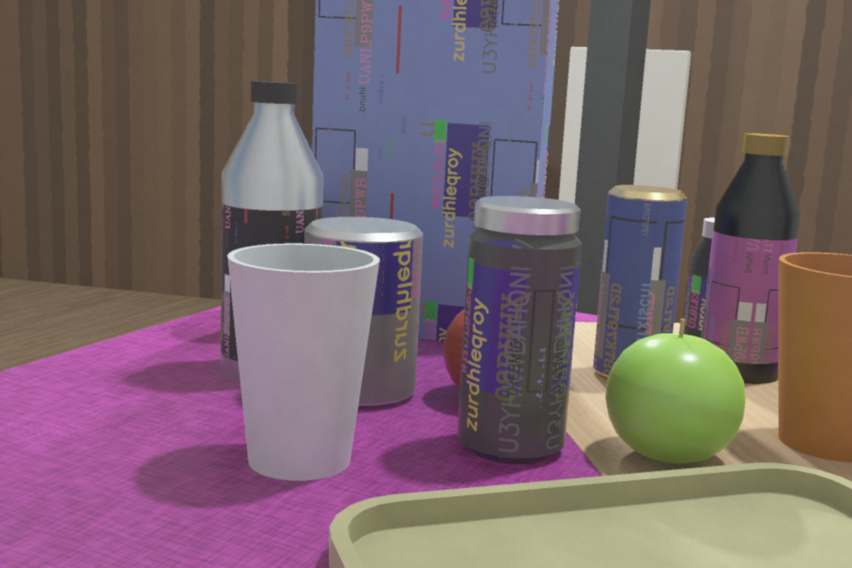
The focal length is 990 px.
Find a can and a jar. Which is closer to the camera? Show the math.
Can: pixel (638, 269), depth: about 66.3 cm
Jar: pixel (518, 328), depth: about 51.3 cm
Compare the depths: 51.3 < 66.3
Closer to the camera: jar
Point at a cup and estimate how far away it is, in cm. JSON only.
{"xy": [301, 353], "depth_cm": 47.8}
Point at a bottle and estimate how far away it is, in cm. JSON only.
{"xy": [751, 259], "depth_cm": 68.3}
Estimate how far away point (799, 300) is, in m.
0.55
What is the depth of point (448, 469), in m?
0.52
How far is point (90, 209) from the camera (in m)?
4.27
